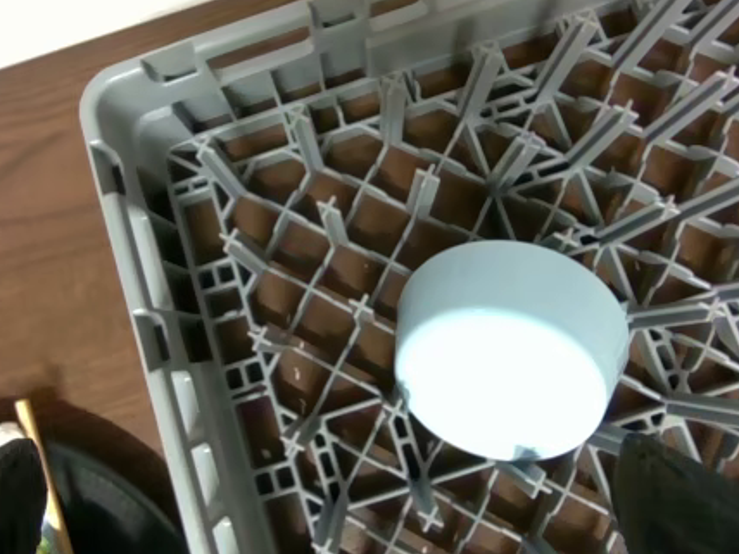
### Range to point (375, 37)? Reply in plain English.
The distance between the lens and point (375, 37) is 33.5 centimeters.

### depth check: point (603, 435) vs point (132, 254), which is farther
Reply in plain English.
Of point (603, 435) and point (132, 254), the one farther from the camera is point (603, 435).

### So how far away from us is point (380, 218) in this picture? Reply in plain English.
As far as I can tell, point (380, 218) is 37.2 centimeters from the camera.

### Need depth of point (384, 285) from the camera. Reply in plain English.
Measured from the camera, point (384, 285) is 36.2 centimeters away.

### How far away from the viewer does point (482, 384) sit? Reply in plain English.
Point (482, 384) is at a depth of 26.7 centimeters.

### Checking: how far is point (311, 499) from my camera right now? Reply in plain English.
Point (311, 499) is at a depth of 33.9 centimeters.

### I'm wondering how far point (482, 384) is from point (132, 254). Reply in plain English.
In the real scene, point (132, 254) and point (482, 384) are separated by 18.5 centimeters, point to point.

